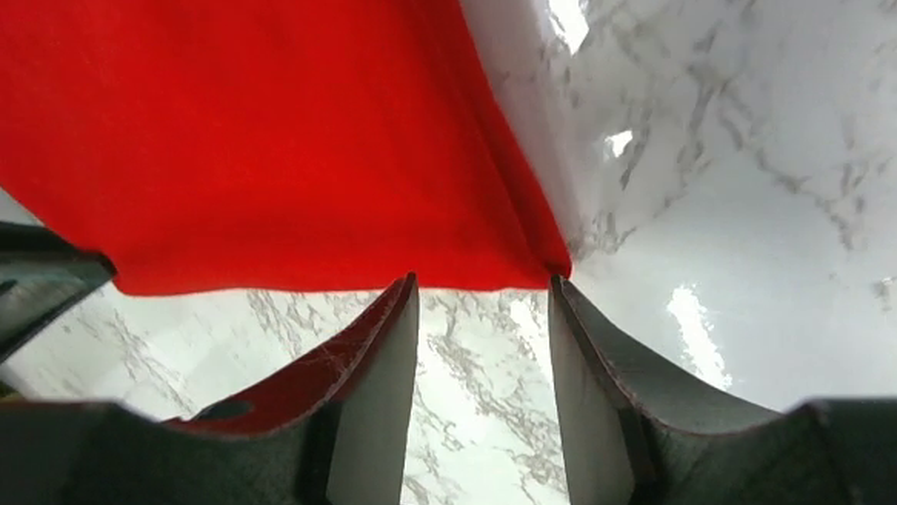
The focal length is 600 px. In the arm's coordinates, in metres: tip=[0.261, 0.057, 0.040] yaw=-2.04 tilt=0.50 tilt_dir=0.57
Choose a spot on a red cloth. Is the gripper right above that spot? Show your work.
Red cloth: at (248, 99)
Spot straight below the gripper: (521, 232)
Offset right in the picture ~ -0.088 m
Offset up in the picture ~ 0.025 m
Picture right, in the arm's axes = (cos(yaw), sin(yaw)) = (cos(-2.04), sin(-2.04)) = (-0.452, -0.892)
Picture up, in the arm's axes = (-sin(yaw), cos(yaw)) = (0.892, -0.452)
Move = offset right * picture right + offset up * picture up = -0.088 * (-0.452, -0.892) + 0.025 * (0.892, -0.452) = (0.062, 0.067) m
New position = tip + move = (0.261, 0.057) + (0.062, 0.067) = (0.323, 0.124) m
Length of the move = sqrt(0.062**2 + 0.067**2) = 0.091 m
Lined up (within 0.02 m)? 0.091 >= 0.02, so no
